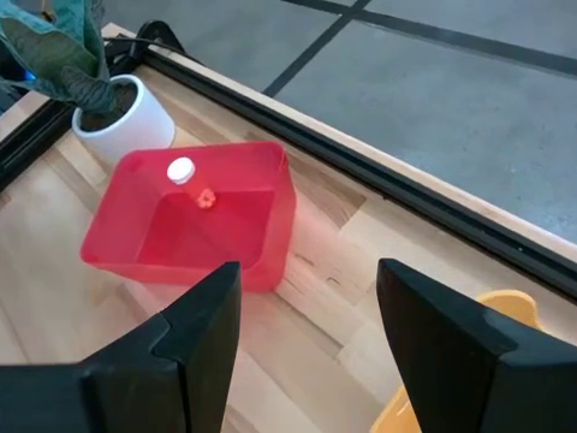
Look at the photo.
1. Would the white plant pot at pixel (142, 130) have to move leftward in the picture to reach its centre?
No.
2. Would the white cap at pixel (182, 166) sit on the left once the photo is rotated through 180 degrees?
No.
